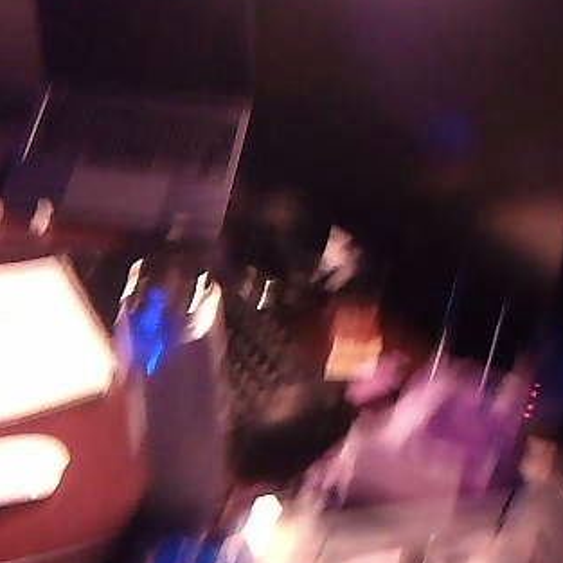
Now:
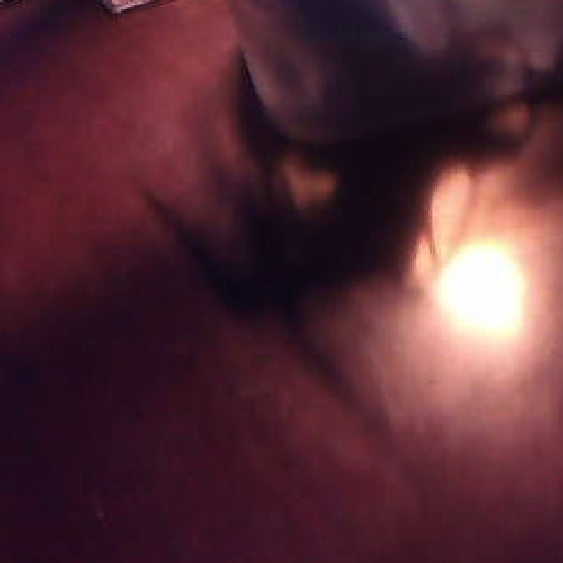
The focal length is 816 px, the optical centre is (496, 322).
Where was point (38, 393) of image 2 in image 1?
out of view
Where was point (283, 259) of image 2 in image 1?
out of view
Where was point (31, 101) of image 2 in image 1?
out of view
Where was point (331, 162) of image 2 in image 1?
out of view
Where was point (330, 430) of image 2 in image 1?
out of view
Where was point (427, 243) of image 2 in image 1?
out of view
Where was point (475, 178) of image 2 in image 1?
out of view
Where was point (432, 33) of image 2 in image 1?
out of view
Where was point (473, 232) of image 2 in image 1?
out of view
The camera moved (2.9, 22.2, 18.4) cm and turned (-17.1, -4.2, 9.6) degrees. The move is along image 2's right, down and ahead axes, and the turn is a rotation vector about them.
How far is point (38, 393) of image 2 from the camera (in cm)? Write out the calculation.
In image 1: out of view, so can't triangulate
Depth ≈ 24.3 cm
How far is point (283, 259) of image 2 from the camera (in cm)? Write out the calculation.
In image 1: out of view, so can't triangulate
Depth ≈ 28.0 cm
